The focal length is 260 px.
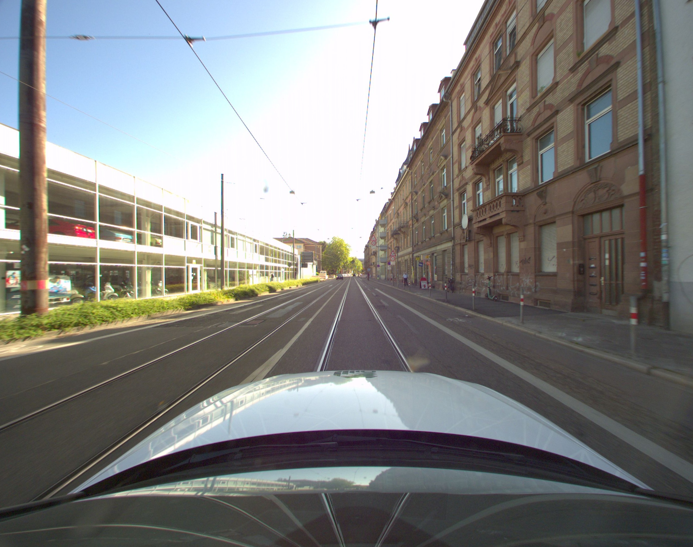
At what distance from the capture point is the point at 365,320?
844 cm

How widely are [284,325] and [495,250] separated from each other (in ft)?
39.2

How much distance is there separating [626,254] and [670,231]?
3.61 ft

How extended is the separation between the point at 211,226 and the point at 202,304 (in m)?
12.4

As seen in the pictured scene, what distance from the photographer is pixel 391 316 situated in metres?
9.17

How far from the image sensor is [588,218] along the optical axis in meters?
8.87

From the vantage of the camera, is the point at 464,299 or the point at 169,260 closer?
the point at 464,299

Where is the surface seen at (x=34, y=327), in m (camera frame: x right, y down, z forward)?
(-8.46, 1.46, 6.93)

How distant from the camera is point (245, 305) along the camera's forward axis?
1310 cm

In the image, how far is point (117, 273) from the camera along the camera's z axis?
36.2 m

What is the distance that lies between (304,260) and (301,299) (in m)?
45.9

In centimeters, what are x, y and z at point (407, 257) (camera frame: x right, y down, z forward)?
(773, -201, 3596)

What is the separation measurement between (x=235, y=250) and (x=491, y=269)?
24145mm

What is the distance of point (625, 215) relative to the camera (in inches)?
284

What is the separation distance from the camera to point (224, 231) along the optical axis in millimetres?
23868

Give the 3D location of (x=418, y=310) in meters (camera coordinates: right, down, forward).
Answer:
(2.83, 1.61, 10.95)

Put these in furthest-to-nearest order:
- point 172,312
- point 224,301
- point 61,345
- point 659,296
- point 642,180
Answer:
point 224,301
point 172,312
point 642,180
point 659,296
point 61,345

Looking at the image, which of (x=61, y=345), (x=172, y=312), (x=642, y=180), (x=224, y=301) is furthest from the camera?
(x=224, y=301)

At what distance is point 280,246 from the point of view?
44385mm

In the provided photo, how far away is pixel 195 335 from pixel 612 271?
1217 cm

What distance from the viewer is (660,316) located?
20.7 ft

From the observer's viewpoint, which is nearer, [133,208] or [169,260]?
[133,208]
